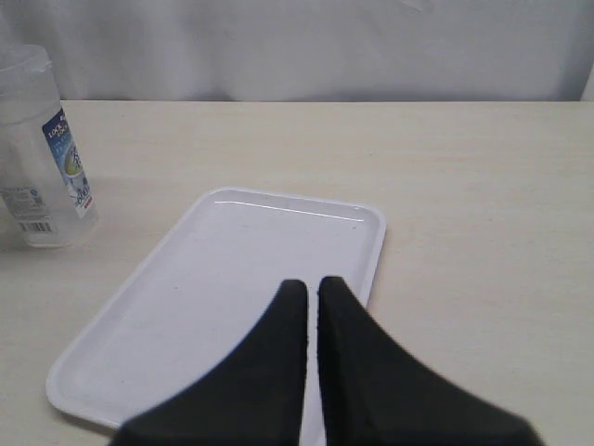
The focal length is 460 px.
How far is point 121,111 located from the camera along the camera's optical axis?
710 millimetres

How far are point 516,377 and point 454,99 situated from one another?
0.473m

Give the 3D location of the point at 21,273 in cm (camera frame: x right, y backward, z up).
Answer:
(-24.8, -41.7, -5.7)

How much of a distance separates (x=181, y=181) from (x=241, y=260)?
16.6 centimetres

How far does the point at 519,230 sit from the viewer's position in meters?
0.431

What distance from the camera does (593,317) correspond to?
1.134 ft

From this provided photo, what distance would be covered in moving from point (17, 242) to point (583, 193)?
571 millimetres

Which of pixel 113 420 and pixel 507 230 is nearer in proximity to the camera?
pixel 113 420

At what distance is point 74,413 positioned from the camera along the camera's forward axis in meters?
0.296

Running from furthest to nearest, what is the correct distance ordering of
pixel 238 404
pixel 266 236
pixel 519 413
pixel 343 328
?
pixel 266 236 → pixel 519 413 → pixel 343 328 → pixel 238 404

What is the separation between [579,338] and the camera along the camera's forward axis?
1.087 feet

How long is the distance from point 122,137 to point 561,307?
0.554 metres

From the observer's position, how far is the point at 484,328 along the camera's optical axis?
343 mm

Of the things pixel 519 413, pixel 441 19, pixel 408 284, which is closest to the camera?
pixel 519 413

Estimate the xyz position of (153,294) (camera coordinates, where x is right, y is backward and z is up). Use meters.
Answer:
(-0.120, -0.386, -0.070)

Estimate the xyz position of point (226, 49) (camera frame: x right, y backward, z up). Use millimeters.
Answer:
(-102, -675, 236)

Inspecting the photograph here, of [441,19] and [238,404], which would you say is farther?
[441,19]

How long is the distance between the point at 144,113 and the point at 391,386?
2.307 ft

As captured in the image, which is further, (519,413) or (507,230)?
(507,230)

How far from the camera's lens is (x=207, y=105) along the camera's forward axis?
718 millimetres

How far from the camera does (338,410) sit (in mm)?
77

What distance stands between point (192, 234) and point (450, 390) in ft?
1.312

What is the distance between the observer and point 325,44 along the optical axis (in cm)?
65.3
